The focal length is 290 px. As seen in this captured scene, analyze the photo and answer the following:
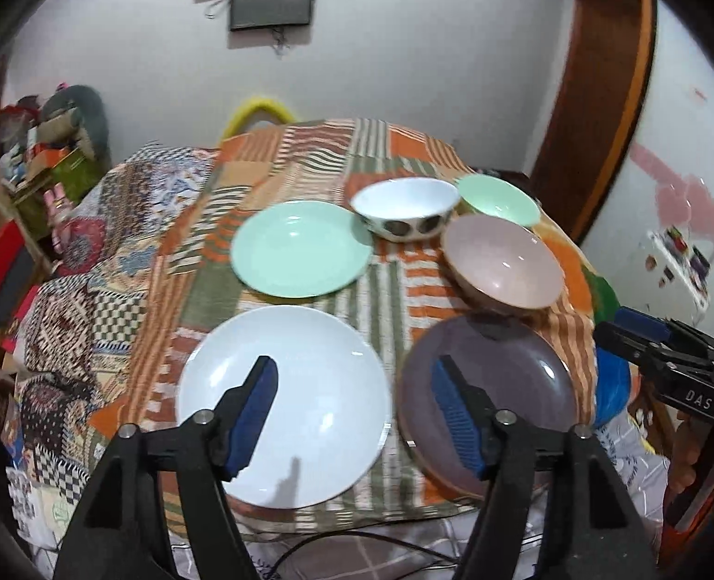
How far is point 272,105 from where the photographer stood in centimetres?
121.6

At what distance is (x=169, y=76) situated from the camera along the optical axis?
883 millimetres

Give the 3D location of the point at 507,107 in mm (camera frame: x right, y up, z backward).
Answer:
(1115, 1345, -1569)

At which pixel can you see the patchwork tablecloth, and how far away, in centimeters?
(393,141), 72.0 centimeters

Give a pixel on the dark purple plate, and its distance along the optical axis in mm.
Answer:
(517, 366), 255 mm

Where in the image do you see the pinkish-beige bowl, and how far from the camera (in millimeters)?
(504,266), 338 millimeters

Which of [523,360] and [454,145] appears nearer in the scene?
[523,360]

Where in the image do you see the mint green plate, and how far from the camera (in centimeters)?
(303, 247), 37.6 centimeters

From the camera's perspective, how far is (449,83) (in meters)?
1.367

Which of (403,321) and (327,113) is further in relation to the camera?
(327,113)

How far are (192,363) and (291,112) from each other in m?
1.496

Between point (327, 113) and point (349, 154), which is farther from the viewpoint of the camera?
point (327, 113)

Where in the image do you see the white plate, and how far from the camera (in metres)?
(286, 414), 0.232 metres

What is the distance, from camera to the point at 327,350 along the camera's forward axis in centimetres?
26.9

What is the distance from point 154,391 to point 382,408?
258 mm

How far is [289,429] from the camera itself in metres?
0.223

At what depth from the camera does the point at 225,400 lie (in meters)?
0.079

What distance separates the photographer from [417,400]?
0.223m

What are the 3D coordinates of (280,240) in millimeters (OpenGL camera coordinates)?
(-106, 69, -381)

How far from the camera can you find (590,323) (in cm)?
26.4

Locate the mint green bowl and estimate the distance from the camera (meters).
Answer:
[499, 201], 0.434 meters

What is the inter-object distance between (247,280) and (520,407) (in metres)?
0.325

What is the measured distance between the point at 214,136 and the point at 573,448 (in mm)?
1702
